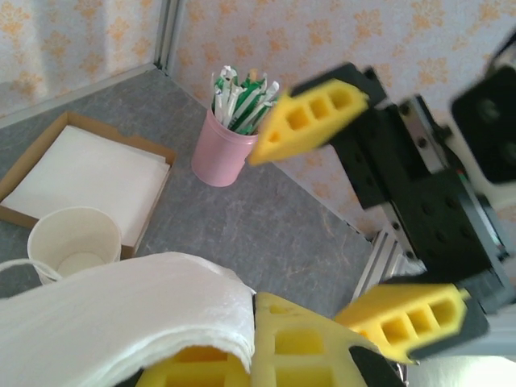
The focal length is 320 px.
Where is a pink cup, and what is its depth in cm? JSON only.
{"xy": [222, 149], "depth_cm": 58.8}
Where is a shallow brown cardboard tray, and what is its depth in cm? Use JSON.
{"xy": [35, 152], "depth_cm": 51.7}
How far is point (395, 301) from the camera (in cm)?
15.4
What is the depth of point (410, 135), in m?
0.175
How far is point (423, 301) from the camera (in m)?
0.145
